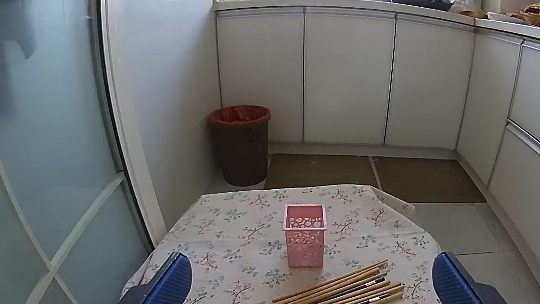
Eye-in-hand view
### Give the pixel coordinates of the square pink plastic holder.
(305, 236)

### Point to the round dark bin.
(240, 143)

